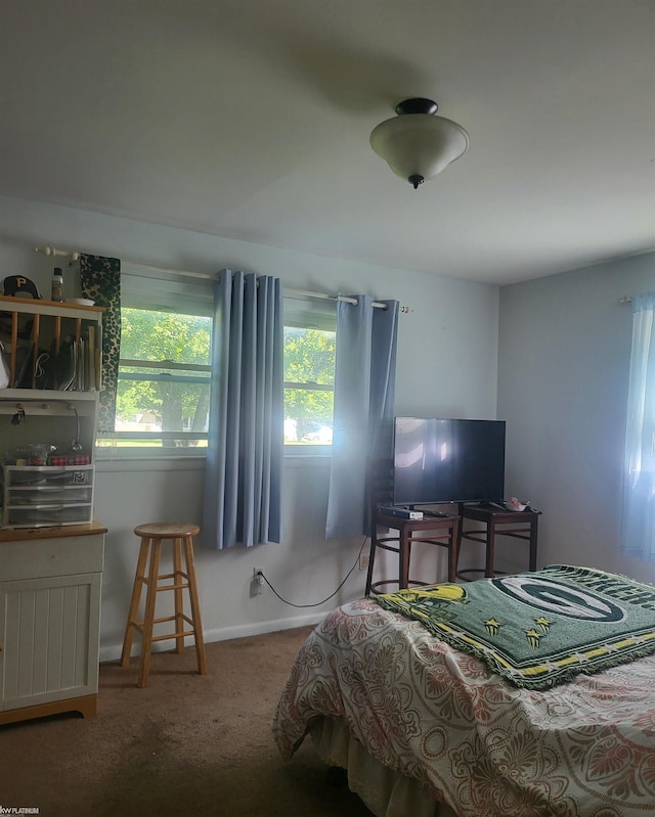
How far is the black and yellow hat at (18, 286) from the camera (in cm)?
277.7
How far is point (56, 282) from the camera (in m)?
2.832
